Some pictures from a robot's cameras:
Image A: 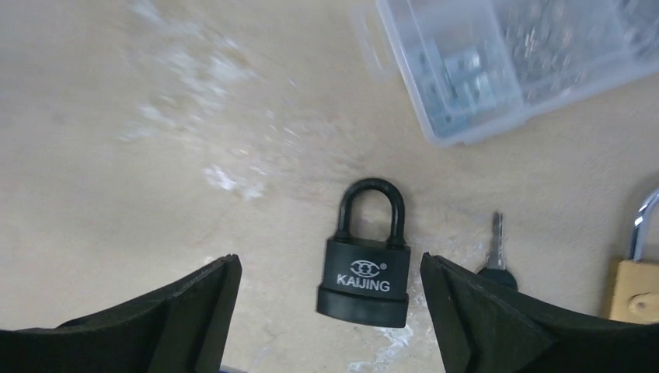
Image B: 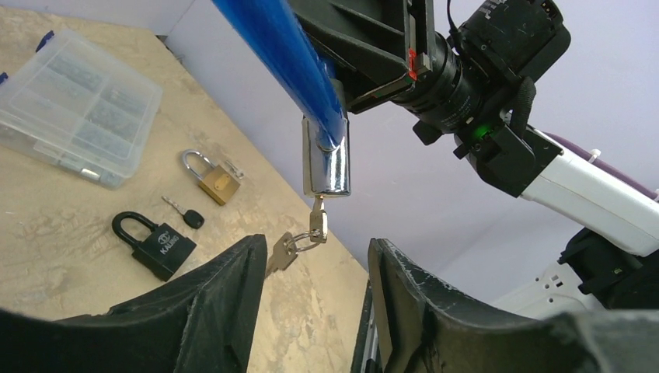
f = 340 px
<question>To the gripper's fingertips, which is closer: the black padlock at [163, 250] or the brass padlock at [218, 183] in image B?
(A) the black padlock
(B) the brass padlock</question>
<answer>A</answer>
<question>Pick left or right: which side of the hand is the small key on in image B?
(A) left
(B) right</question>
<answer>A</answer>
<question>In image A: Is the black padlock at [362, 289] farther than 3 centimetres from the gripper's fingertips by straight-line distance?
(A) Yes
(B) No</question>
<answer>A</answer>
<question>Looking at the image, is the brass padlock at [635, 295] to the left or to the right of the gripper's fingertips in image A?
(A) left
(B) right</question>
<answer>B</answer>
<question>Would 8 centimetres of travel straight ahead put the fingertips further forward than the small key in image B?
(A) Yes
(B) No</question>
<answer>B</answer>
